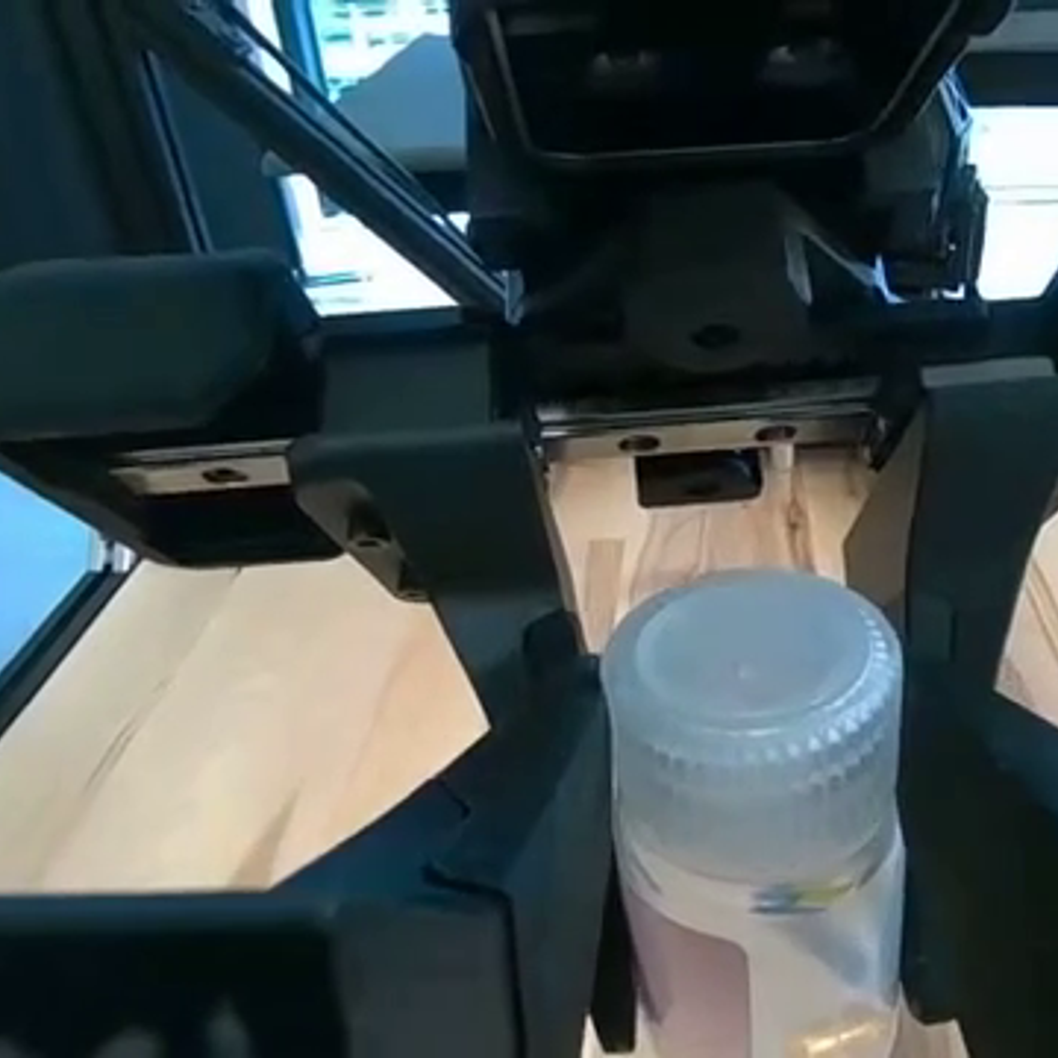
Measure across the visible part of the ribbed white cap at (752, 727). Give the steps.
True span ~ 3.4 cm
Endpoints: (752, 571), (752, 880)
Span in the image = 880 - 571 = 309 px
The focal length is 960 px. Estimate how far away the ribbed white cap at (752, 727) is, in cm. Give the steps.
Distance = focal length * true span / span in the image = 960 * 3.4 / 309 = 10.6 cm
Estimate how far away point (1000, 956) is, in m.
0.07
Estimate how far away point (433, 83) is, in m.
1.00
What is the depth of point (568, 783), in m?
0.08
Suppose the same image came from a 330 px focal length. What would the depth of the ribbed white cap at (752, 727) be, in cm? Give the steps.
Distance = focal length * true span / span in the image = 330 * 3.4 / 309 = 3.6 cm
